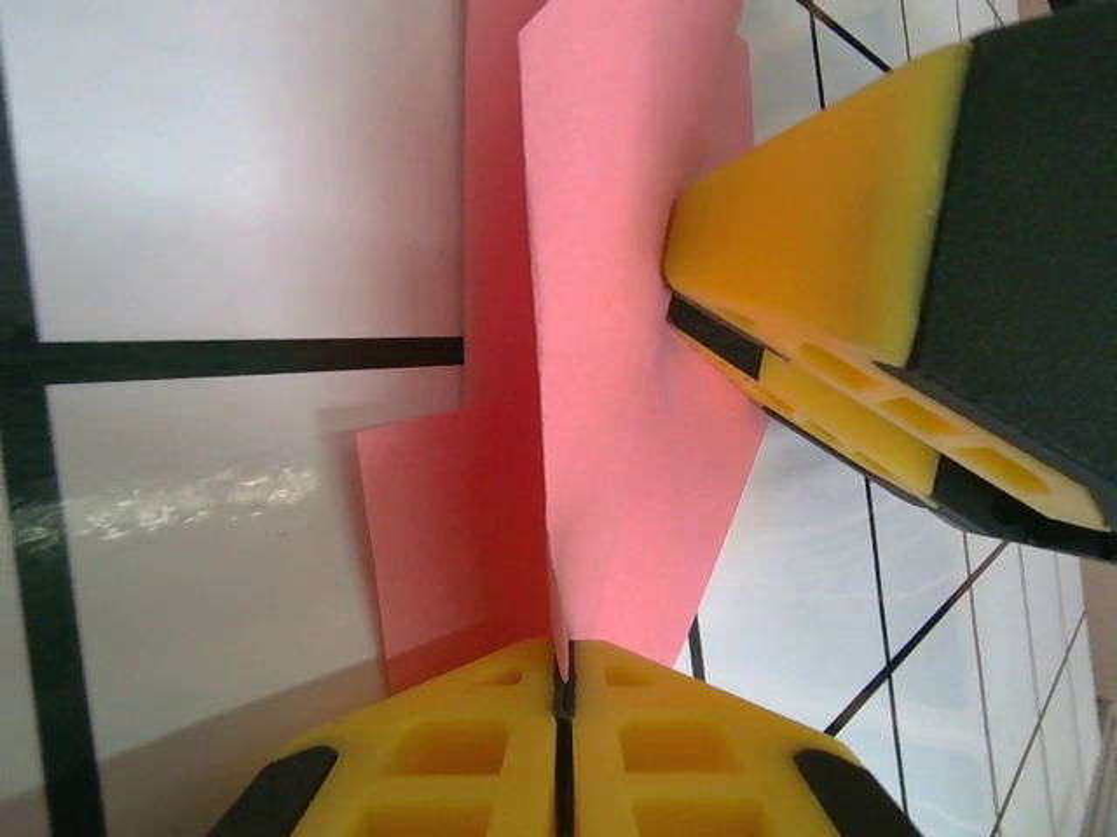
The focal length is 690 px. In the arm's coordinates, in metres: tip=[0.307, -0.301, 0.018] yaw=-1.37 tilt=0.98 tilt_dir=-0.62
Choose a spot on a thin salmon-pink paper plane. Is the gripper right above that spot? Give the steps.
Thin salmon-pink paper plane: pixel (571, 497)
Spot straight below the gripper: (512, 663)
Offset right in the image ≈ 0.004 m
Offset up in the image ≈ 0.024 m
Image right, in the arm's axes = (cos(yaw), sin(yaw)) = (cos(-1.37), sin(-1.37)) = (0.199, -0.980)
Image up, in the arm's axes = (-sin(yaw), cos(yaw)) = (0.980, 0.199)
Move = offset right * image right + offset up * image up = 0.004 * (0.199, -0.980) + 0.024 * (0.980, 0.199) = (0.024, 0.001) m
Goal = tip + move = (0.307, -0.301) + (0.024, 0.001) = (0.331, -0.300) m
Distance to move = sqrt(0.024^2 + 0.001^2) = 0.024 m
Lined up (within 0.02 m)? 0.024 >= 0.02, so no
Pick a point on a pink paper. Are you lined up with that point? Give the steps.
Pink paper: pixel (650, 435)
Spot straight below the gripper: (512, 663)
Offset right in the image ≈ 0.029 m
Offset up in the image ≈ 0.036 m
Image right, in the arm's axes = (cos(yaw), sin(yaw)) = (cos(-1.37), sin(-1.37)) = (0.199, -0.980)
Image up, in the arm's axes = (-sin(yaw), cos(yaw)) = (0.980, 0.199)
Move = offset right * image right + offset up * image up = 0.029 * (0.199, -0.980) + 0.036 * (0.980, 0.199) = (0.041, -0.021) m
Goal = tip + move = (0.307, -0.301) + (0.041, -0.021) = (0.348, -0.322) m
Distance to move = sqrt(0.041^2 + (-0.021)^2) = 0.046 m
Lined up (within 0.02 m)? 0.046 >= 0.02, so no
